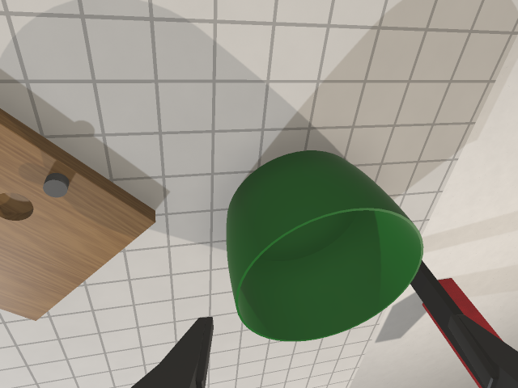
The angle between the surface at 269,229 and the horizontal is 89 deg.
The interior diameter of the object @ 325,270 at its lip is 16 cm.
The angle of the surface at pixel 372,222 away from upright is 9 deg.
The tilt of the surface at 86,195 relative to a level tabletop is 0 deg.
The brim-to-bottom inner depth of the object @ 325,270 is 10 cm.
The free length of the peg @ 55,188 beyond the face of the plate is 1 cm.
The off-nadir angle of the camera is 40 deg.
